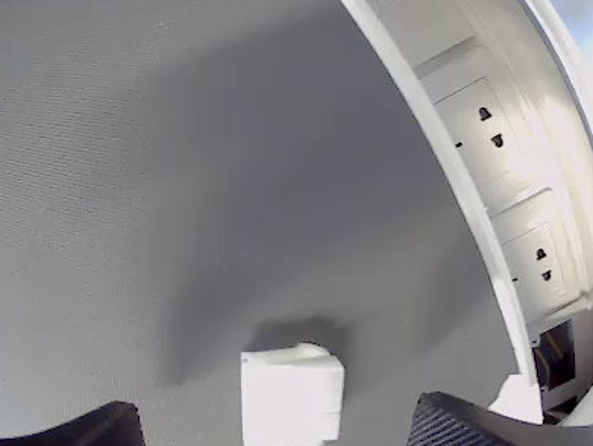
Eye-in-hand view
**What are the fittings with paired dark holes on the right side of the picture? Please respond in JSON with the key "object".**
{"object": "electrical sockets"}

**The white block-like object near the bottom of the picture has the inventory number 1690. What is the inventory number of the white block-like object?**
1690

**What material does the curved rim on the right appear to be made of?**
White plastic, apparently

**What's the range from the camera to the point at (x=293, y=395)?**
The estimated depth of the point at (x=293, y=395) from the camera is 94 millimetres.

**the depth at the spot at pixel (x=96, y=223)?**
The camera depth at the spot at pixel (x=96, y=223) is 96 millimetres.

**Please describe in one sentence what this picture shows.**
A close view from above shows a grey textured surface with a small white block-like object near the bottom, dark gripper fingers at the lower edges, and a curved white rim with electrical sockets beyond it on the right.

